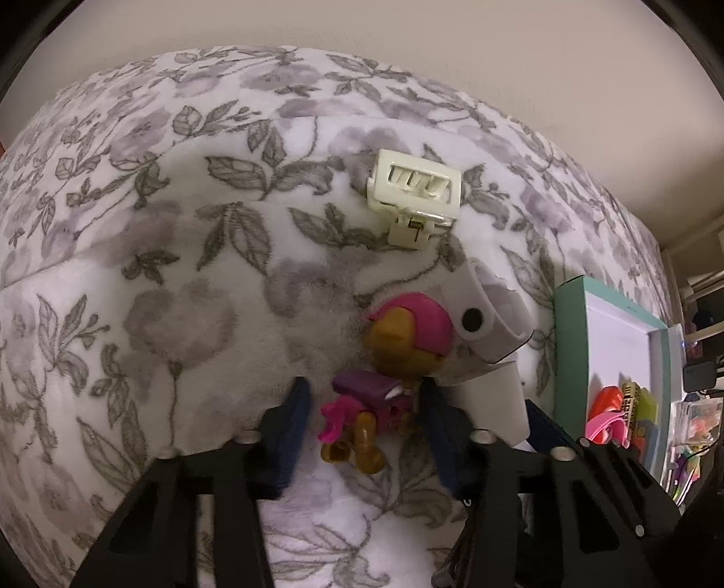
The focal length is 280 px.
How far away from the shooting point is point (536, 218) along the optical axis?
0.650 feet

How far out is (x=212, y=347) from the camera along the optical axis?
0.12m

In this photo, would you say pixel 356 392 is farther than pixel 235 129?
No

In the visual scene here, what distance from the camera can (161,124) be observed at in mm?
159

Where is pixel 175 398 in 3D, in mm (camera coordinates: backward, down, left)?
(-107, 48, 90)

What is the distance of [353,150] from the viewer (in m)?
0.17

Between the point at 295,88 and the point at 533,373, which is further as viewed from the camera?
the point at 295,88

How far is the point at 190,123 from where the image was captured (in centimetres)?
16.3

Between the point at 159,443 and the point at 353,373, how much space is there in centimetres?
10.5

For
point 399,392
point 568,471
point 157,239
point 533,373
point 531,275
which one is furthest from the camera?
point 531,275

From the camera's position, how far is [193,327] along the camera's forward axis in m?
0.12

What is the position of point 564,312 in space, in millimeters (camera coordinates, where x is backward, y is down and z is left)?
(-160, 10, -141)

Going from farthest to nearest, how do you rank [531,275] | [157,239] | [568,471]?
[531,275]
[157,239]
[568,471]

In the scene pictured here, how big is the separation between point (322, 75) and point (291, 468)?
0.30 meters

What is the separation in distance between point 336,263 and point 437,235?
67 mm

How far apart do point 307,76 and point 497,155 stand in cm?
19.1

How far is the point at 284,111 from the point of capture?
0.18 meters

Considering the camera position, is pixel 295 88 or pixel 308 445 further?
pixel 295 88

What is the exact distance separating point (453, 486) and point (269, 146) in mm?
203

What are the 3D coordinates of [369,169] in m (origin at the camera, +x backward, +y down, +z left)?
(-0.172, -0.082, -0.005)

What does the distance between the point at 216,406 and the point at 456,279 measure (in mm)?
124

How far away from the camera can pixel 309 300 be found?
137mm

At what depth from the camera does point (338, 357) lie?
131 millimetres
